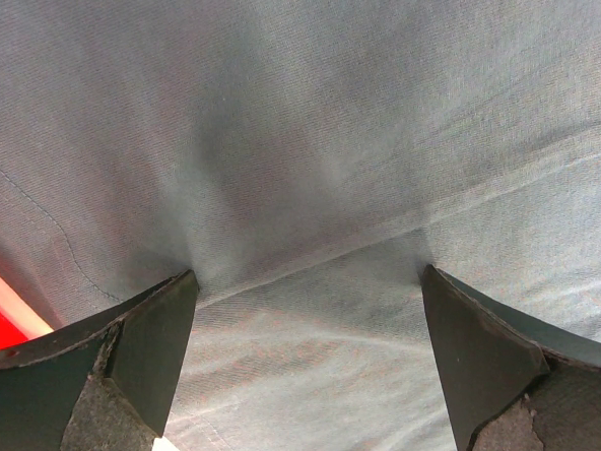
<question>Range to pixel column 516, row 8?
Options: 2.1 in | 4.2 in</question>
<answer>4.2 in</answer>
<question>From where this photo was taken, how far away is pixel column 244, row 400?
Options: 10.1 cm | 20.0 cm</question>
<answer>20.0 cm</answer>
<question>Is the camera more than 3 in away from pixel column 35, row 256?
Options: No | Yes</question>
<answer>Yes</answer>
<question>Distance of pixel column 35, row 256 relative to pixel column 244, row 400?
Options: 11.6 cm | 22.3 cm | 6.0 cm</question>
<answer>11.6 cm</answer>
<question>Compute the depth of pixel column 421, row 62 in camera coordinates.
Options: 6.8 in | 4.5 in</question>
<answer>4.5 in</answer>
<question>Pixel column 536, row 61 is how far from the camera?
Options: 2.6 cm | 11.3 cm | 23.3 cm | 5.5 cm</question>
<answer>11.3 cm</answer>
